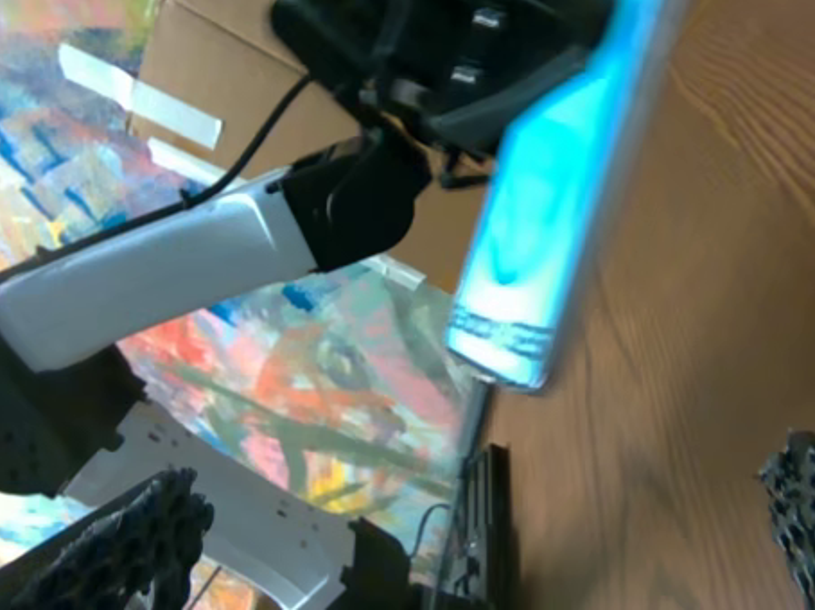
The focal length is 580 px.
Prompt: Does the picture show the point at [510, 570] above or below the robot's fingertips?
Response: below

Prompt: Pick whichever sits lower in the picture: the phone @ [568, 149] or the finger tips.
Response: the finger tips

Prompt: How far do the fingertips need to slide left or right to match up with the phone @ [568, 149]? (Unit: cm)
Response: right by 2.7 cm

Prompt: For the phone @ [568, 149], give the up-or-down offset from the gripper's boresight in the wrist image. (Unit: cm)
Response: up by 4.0 cm

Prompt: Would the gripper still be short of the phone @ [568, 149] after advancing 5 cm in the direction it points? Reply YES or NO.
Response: YES

